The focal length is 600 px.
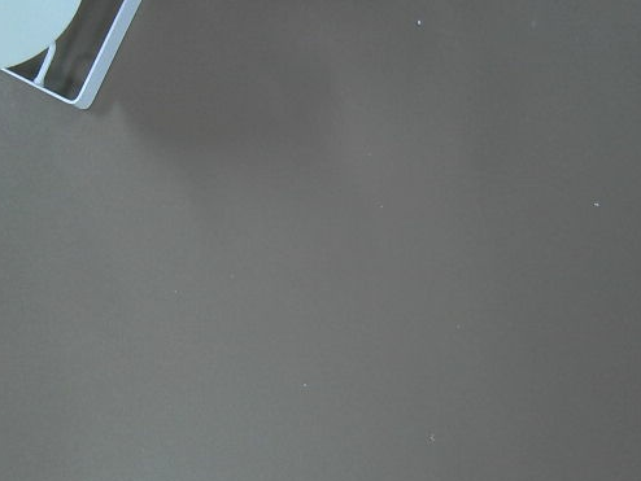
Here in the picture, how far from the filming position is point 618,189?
31.7cm

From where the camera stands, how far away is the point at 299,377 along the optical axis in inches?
12.93

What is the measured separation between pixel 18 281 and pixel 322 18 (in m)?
0.22

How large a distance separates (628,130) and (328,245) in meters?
0.17

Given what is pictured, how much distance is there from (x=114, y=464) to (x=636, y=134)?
1.098ft

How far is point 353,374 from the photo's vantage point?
32.7 centimetres

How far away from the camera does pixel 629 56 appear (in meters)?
0.32

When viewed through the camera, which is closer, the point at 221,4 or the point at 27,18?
the point at 27,18

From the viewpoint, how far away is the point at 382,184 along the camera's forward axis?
326 mm

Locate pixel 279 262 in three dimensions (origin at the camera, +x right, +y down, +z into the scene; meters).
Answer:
(-0.022, 0.012, 0.330)

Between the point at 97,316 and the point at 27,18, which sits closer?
the point at 27,18

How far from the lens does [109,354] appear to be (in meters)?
0.34

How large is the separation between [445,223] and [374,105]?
0.07 meters

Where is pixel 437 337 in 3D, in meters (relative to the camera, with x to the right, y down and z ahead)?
(0.063, 0.052, 0.323)

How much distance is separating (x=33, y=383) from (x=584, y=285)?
308 millimetres

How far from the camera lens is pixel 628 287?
317 millimetres

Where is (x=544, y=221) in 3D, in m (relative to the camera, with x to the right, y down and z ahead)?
(0.118, -0.010, 0.320)

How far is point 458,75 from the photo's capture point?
0.32m

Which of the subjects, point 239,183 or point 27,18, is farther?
point 239,183

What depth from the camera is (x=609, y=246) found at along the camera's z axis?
0.32m

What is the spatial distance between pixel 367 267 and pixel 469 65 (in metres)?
0.12
